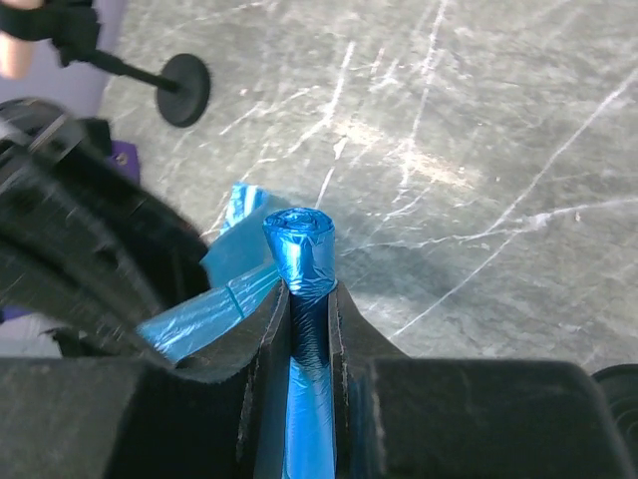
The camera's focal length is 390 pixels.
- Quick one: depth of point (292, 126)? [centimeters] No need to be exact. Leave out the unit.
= 51
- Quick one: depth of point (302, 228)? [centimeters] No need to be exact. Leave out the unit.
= 13
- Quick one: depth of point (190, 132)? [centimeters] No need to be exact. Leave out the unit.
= 60
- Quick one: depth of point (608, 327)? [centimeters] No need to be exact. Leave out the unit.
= 35
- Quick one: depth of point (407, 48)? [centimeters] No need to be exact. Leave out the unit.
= 43
